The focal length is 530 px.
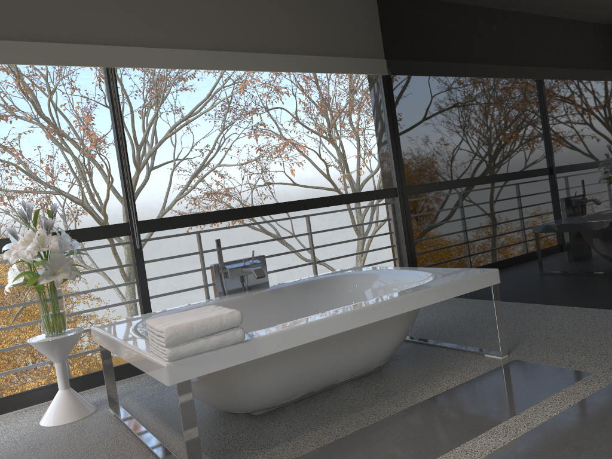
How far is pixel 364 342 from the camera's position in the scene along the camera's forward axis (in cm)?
278

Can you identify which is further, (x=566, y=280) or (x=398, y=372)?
(x=566, y=280)

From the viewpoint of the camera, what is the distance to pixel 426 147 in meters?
4.89

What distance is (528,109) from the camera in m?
4.00

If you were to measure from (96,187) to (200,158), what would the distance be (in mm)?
1122

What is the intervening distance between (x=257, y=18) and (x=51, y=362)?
462 centimetres

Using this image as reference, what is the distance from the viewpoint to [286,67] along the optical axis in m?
4.53

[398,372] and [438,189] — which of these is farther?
[438,189]

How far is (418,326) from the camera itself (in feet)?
13.1

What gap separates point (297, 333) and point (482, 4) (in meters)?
3.27

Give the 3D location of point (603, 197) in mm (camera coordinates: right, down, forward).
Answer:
(2033, -182, 3625)

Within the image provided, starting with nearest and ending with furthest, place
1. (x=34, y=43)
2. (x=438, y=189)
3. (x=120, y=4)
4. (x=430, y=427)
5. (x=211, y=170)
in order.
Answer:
1. (x=430, y=427)
2. (x=34, y=43)
3. (x=120, y=4)
4. (x=438, y=189)
5. (x=211, y=170)

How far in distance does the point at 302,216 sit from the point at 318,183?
141 cm

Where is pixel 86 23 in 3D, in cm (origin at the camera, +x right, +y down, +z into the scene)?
(-152, -139, 367)

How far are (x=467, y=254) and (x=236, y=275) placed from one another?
2.19 metres

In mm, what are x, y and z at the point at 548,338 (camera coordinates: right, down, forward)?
(1485, 699, 3239)

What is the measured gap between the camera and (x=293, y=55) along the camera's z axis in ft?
15.0

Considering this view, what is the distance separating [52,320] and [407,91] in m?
3.59

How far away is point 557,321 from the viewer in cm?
358

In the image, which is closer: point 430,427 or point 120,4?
point 430,427

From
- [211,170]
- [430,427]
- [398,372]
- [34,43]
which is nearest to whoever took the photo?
[430,427]

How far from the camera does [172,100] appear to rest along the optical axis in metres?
5.73

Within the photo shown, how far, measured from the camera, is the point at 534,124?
397 cm
